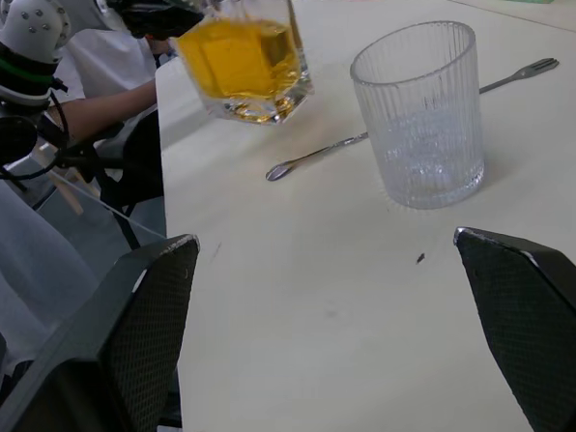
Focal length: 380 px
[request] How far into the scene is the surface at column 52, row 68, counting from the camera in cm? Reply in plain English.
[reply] From where the picture was taken, the surface at column 52, row 68 is about 36.6 centimeters away.
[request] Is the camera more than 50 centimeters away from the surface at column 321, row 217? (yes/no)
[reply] no
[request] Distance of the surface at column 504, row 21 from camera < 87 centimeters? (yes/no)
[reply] yes
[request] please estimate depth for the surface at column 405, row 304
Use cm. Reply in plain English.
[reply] As far as I can tell, the surface at column 405, row 304 is 20.6 centimeters from the camera.
